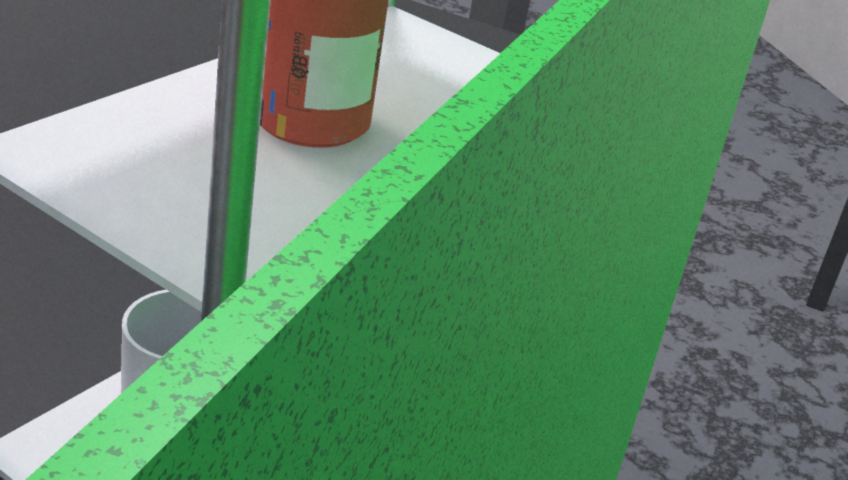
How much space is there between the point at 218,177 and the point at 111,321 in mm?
467

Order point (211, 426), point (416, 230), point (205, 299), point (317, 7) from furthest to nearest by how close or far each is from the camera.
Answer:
point (317, 7) → point (205, 299) → point (416, 230) → point (211, 426)

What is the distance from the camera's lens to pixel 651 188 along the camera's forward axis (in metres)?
1.037

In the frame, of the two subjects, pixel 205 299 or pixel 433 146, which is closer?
pixel 433 146

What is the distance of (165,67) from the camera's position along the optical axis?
4.582ft

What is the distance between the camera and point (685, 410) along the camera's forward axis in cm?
242.2

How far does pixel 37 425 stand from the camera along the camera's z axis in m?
0.875

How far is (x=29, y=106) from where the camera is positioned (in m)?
1.274

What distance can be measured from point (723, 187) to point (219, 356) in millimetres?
3037

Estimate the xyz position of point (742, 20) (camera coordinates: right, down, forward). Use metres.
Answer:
(0.329, -0.226, 1.262)

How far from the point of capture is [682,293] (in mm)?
2779

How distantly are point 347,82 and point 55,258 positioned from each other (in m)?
0.421

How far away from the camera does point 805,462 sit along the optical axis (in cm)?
234.4

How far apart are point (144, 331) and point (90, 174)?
21.7cm

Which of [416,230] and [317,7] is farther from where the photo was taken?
[317,7]

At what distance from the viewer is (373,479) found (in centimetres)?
50.3

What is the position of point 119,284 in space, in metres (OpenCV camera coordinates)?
(-0.259, 0.038, 1.040)

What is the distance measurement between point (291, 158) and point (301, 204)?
0.178ft

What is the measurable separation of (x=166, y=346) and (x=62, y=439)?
0.105 metres

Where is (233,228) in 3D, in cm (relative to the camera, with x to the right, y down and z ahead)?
(-9.1, -0.5, 58.2)

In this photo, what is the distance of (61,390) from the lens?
0.919m

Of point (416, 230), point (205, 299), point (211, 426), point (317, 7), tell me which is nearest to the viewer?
point (211, 426)
